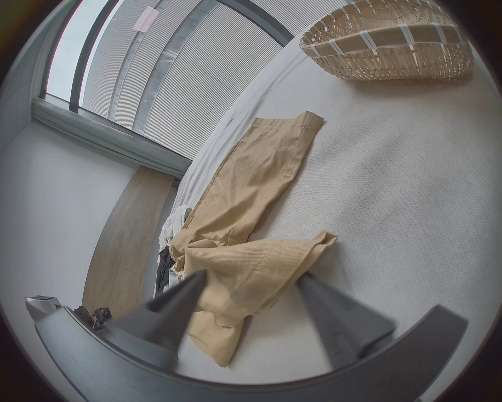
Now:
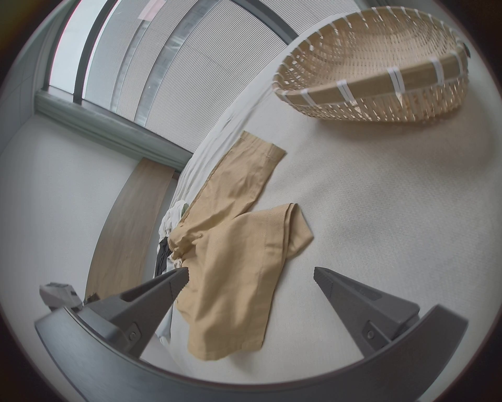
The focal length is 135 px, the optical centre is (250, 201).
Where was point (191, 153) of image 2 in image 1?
[191, 160]
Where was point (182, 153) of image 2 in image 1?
[181, 160]
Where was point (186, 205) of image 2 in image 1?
[189, 209]
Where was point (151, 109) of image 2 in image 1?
[148, 115]
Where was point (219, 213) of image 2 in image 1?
[240, 205]
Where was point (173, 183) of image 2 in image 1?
[173, 191]
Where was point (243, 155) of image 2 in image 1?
[261, 139]
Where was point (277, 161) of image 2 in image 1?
[316, 129]
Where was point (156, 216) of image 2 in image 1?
[156, 226]
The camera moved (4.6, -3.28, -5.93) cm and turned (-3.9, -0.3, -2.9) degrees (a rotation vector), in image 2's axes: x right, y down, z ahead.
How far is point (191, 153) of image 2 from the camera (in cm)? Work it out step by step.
In image 1: (191, 160)
Lens distortion: too large to triangulate
Estimated depth ≈ 132.2 cm
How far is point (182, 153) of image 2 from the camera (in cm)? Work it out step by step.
In image 1: (181, 160)
Lens distortion: too large to triangulate
Estimated depth ≈ 125.7 cm
